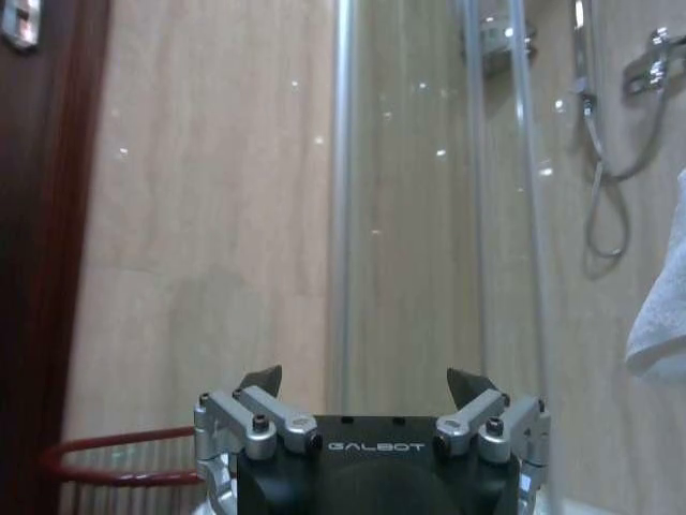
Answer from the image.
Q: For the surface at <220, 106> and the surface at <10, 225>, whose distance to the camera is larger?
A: The surface at <220, 106>
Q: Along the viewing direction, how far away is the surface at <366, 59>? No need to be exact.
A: Roughly 98 cm
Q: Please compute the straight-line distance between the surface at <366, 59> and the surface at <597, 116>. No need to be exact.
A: Roughly 89 cm
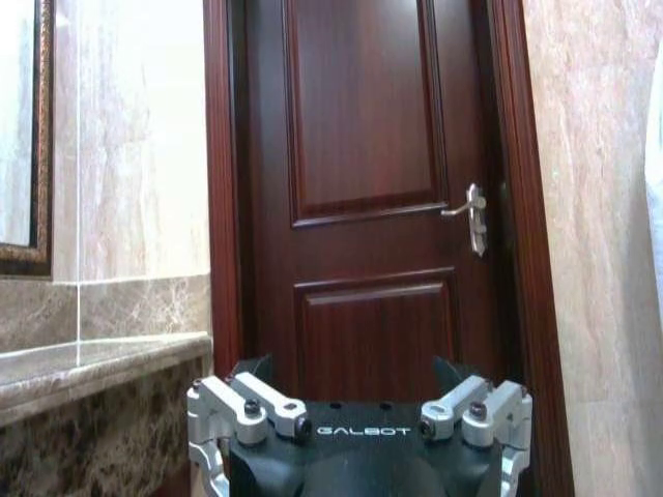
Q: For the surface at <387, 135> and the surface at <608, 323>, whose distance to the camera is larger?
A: The surface at <387, 135>
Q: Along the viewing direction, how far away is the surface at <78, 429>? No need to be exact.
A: Roughly 51 cm
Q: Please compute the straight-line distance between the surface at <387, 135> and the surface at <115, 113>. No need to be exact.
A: Roughly 81 cm
